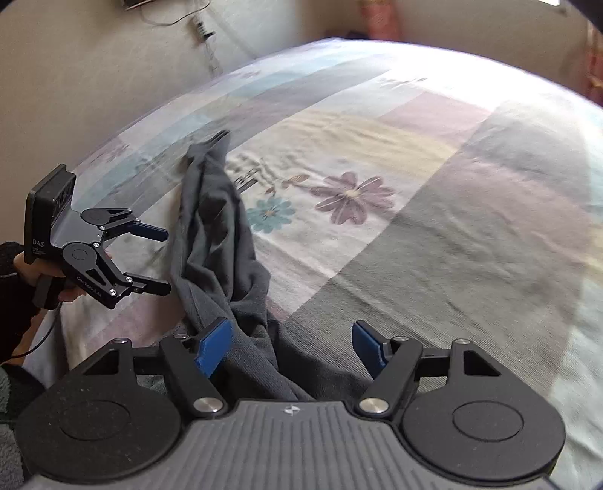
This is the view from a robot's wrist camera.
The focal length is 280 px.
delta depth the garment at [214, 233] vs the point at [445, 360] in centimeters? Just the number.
25.8
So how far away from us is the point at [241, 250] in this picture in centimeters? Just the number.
30.6
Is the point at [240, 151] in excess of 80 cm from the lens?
No
